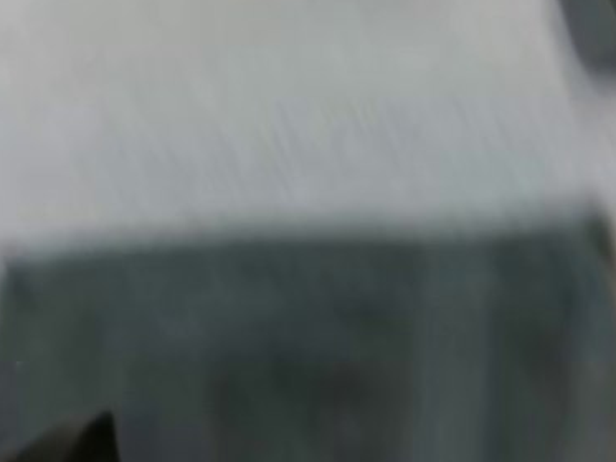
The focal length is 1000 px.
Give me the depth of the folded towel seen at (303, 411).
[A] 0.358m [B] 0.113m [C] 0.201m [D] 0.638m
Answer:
A
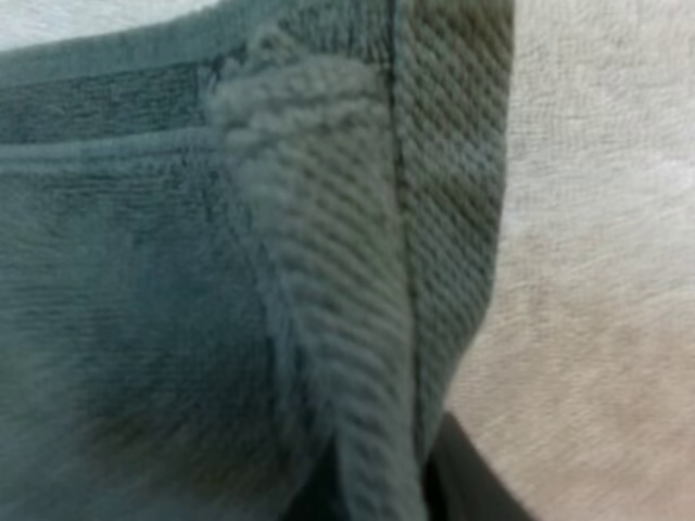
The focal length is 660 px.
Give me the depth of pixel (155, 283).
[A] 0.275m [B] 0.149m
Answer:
B
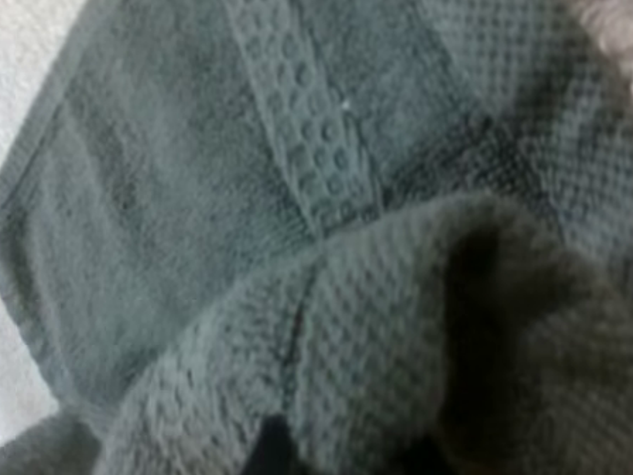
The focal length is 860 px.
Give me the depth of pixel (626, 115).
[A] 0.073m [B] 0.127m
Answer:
B
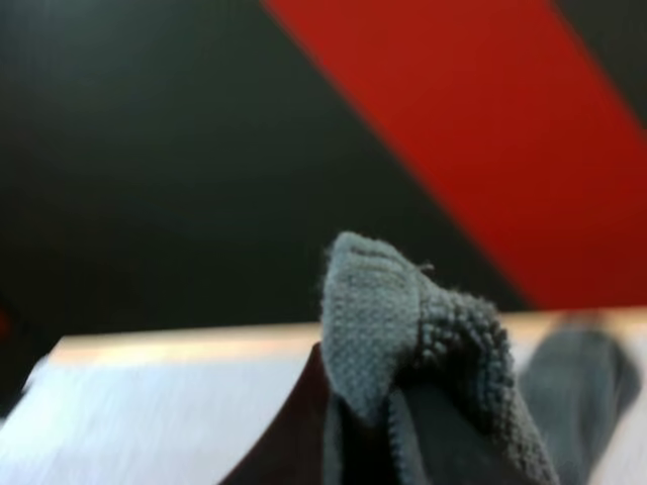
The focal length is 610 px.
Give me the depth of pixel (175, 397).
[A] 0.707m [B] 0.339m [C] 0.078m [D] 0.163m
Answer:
A
